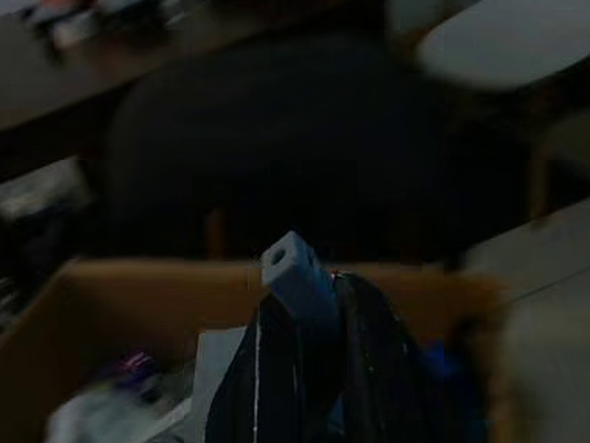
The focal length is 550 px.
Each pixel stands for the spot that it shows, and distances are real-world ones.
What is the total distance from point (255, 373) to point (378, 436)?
1.8 cm

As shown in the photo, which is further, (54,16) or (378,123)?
(54,16)

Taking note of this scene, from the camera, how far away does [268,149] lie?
577 millimetres

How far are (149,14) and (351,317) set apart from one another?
93.1cm

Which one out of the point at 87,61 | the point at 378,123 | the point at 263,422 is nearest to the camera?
the point at 263,422

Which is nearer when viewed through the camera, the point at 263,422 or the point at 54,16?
the point at 263,422

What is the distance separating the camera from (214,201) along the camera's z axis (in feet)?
1.99

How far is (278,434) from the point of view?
0.07 m

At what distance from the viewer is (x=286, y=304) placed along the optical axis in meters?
0.09

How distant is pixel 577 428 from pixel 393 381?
3.192ft

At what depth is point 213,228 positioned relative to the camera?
2.018 feet

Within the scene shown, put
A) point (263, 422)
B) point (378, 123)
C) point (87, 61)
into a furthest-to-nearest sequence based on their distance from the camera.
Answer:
point (87, 61), point (378, 123), point (263, 422)

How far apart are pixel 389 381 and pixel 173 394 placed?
0.47 meters

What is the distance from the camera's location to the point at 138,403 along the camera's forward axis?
0.48 m

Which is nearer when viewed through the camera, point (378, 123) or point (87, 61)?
point (378, 123)

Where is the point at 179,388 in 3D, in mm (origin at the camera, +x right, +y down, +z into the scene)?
(-109, 157, 514)

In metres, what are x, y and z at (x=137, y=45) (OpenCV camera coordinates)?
(-0.237, -0.263, 0.817)

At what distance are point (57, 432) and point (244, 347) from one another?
0.41 meters

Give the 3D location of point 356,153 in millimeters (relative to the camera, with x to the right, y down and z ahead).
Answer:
(60, -66, 551)

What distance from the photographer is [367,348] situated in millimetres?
82

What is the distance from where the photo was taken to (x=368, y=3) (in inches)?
31.39

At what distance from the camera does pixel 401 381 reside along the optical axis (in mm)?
76

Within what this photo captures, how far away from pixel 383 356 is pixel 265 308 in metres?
0.02
